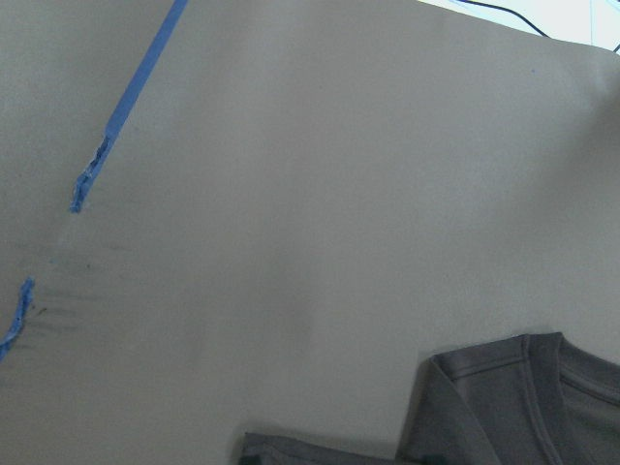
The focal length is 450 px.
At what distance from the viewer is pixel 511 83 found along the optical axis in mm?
352

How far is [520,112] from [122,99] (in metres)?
0.289

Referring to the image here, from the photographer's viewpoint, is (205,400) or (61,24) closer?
(205,400)

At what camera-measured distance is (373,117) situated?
12.73 inches

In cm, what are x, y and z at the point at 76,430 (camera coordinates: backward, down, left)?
(-22.5, 9.8, 11.7)

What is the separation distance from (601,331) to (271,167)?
233 mm

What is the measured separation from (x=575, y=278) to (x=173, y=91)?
29.6cm

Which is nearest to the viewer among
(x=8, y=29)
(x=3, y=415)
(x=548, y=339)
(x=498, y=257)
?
(x=3, y=415)

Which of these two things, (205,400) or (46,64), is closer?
(205,400)

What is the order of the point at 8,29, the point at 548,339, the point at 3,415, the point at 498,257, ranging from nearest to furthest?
the point at 3,415 < the point at 548,339 < the point at 498,257 < the point at 8,29

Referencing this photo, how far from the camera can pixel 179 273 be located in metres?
0.262

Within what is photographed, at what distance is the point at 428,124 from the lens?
0.327 metres

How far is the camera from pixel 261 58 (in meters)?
0.331

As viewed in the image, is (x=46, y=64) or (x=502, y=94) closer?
(x=46, y=64)

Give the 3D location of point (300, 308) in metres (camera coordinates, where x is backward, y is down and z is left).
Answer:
(-0.263, 0.043, 0.006)

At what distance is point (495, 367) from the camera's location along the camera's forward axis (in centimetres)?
26.1

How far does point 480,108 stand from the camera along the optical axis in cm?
33.9

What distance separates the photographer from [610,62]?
14.69 inches

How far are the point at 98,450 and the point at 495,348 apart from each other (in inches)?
8.76

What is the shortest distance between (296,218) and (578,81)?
0.263 meters

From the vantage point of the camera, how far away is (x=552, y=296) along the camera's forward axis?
0.938 ft

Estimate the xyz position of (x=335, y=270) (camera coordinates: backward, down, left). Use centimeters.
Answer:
(-27.4, 2.2, -1.5)

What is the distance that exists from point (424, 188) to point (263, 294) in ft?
0.432
